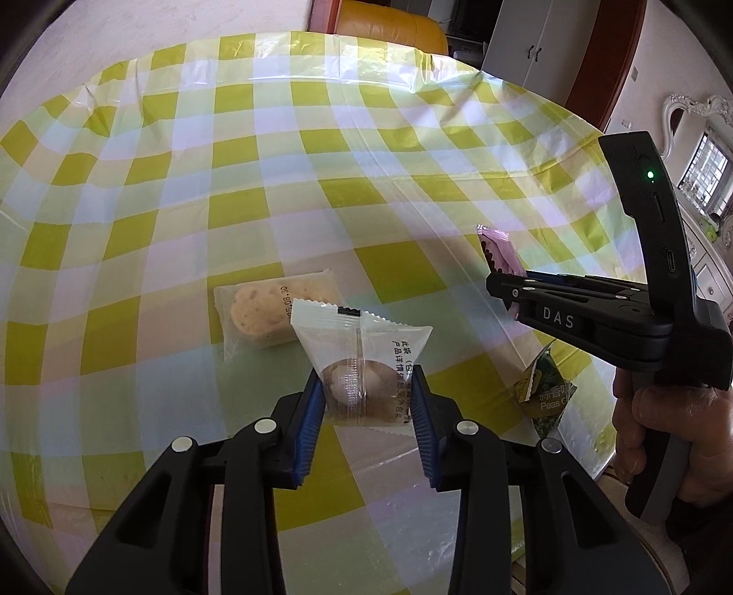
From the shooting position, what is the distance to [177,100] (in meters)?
0.244

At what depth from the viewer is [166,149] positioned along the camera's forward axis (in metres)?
0.247

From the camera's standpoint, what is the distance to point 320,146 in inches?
12.14

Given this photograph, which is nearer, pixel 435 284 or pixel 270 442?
pixel 270 442

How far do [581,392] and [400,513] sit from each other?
0.568 ft

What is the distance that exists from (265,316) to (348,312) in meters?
0.058

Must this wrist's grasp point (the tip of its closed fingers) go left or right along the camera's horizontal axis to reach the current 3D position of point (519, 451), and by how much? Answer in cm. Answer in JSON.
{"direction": "right", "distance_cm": 4.6}

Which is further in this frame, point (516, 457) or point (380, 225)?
point (380, 225)

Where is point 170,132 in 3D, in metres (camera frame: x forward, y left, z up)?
(0.247, 0.255, 0.222)

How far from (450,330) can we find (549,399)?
0.084 metres

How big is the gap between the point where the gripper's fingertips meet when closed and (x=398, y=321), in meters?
0.064

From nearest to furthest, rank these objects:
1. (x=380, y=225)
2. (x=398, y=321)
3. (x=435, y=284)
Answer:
(x=398, y=321) → (x=435, y=284) → (x=380, y=225)

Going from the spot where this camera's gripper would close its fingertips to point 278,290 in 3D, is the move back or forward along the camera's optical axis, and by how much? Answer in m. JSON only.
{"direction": "forward", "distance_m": 0.031}

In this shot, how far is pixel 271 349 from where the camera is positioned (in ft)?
0.515

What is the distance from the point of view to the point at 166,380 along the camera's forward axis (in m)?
0.132

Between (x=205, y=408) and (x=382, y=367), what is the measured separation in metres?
0.102

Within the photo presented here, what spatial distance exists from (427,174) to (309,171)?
0.145 m

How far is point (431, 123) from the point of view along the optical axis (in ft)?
1.230

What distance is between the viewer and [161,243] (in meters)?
0.190

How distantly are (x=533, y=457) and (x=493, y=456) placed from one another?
0.016 meters

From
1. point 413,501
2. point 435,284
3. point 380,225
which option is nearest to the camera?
point 413,501

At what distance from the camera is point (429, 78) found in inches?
15.73

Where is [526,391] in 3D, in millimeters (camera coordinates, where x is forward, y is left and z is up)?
(147, -97, -53)

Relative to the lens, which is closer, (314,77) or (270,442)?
(270,442)

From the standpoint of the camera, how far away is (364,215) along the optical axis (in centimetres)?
24.9

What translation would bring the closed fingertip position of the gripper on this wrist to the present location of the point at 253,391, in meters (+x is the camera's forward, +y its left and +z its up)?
(0.011, 0.063, -0.013)

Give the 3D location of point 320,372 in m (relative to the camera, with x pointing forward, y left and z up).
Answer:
(0.106, 0.018, -0.026)
